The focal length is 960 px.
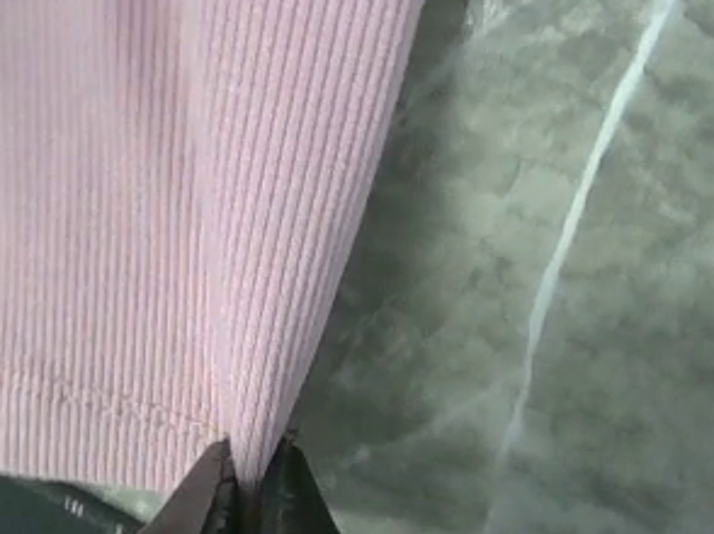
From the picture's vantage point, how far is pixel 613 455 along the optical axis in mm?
140

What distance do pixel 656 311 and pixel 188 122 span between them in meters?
0.068

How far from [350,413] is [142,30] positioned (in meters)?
0.066

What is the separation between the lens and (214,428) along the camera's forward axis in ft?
0.479

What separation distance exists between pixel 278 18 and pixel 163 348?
5.4cm

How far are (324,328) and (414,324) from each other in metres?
0.014

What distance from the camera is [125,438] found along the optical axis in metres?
0.150

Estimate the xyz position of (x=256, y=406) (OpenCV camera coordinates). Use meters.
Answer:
(-0.014, 0.020, 0.134)

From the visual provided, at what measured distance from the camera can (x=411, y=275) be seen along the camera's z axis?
0.138 meters

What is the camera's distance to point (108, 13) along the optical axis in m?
0.129

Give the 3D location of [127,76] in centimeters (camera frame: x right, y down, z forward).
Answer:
(-3.2, -2.6, 13.2)

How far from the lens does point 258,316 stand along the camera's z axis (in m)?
0.130

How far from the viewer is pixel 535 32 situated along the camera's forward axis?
0.390 ft

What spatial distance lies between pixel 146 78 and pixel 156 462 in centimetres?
6.0

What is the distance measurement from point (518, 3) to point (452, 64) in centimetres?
1.1

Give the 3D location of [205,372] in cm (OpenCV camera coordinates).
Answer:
(-2.3, 1.6, 14.4)

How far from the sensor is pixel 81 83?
0.440 feet

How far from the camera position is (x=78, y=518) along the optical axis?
18.2cm
